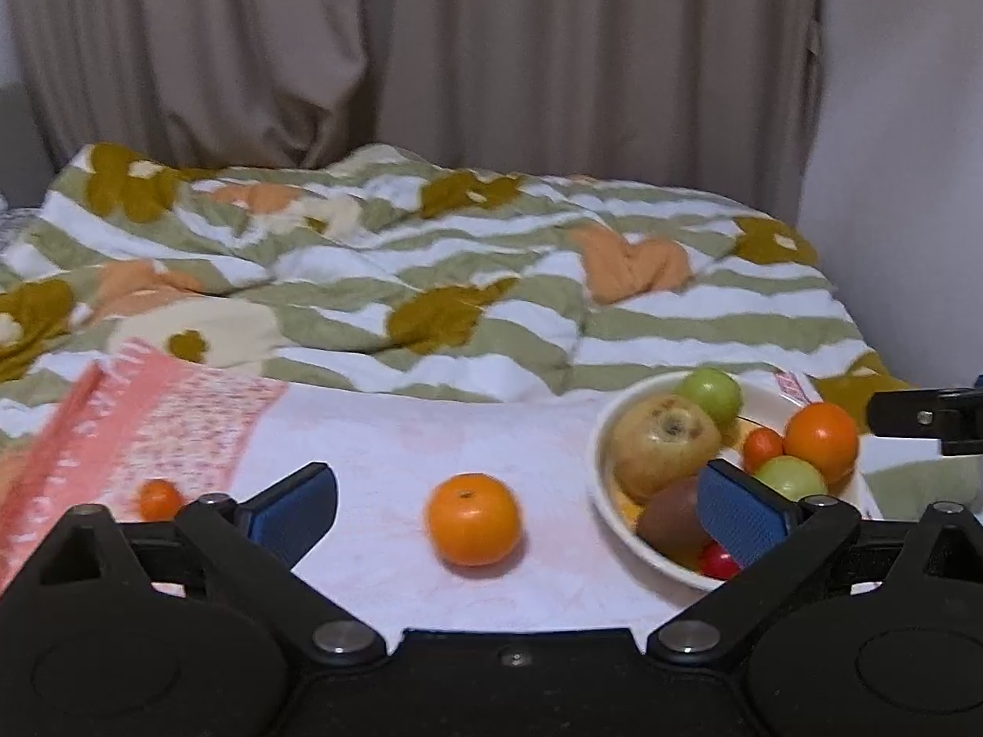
To push the small orange fruit at pixel column 474, row 527 toward the green fruit at pixel column 709, row 388, should I put my hand on the right or left side of the small orange fruit at pixel column 474, row 527, as seen from the camera?
A. left
B. right
A
If the items were numbered upward starting from the bottom of the picture, which of the small orange fruit at pixel column 474, row 527 or the green fruit at pixel column 709, row 388 gets the larger number?
A. the green fruit
B. the small orange fruit
A
After mirroring the image horizontally, which of the two has the larger x coordinate, the green fruit at pixel column 709, row 388 or the small orange fruit at pixel column 474, row 527?
A. the green fruit
B. the small orange fruit
B
Cutting away the image from the bottom up, is the green fruit at pixel column 709, row 388 gone before the small orange fruit at pixel column 474, row 527?
A. yes
B. no
B
